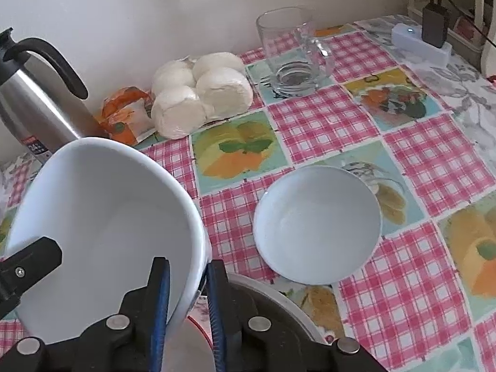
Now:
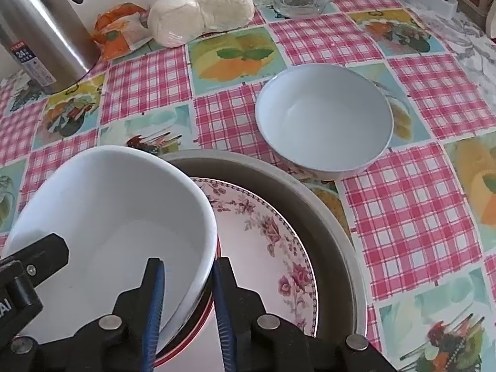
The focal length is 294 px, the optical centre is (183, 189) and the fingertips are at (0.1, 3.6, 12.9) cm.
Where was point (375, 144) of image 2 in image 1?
[366, 244]
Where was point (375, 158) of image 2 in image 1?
[368, 257]
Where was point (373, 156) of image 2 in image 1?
[365, 258]
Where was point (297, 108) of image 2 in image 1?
[291, 220]
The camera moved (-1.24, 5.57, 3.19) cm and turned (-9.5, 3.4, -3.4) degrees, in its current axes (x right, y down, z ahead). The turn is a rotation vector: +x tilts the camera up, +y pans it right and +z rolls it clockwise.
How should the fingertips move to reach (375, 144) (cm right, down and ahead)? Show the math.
Match in image 1: (366, 244)
Lens distortion: too large to triangulate
Estimated depth ≈ 18.9 cm
Right of the camera ≈ 14.8 cm
Down from the camera ≈ -3.5 cm
From the fingertips = (right, down, depth) − fingertips = (14.8, -3.5, 18.9) − (0.1, 3.6, 12.9) = (14.7, -7.1, 6.0) cm
Would the fingertips close on that exact spot? no
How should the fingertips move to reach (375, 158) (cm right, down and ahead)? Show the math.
Match in image 1: (368, 257)
Lens distortion: too large to triangulate
Estimated depth ≈ 17.3 cm
Right of the camera ≈ 13.5 cm
Down from the camera ≈ -2.2 cm
From the fingertips = (right, down, depth) − fingertips = (13.5, -2.2, 17.3) − (0.1, 3.6, 12.9) = (13.4, -5.8, 4.4) cm
Would the fingertips close on that exact spot? no
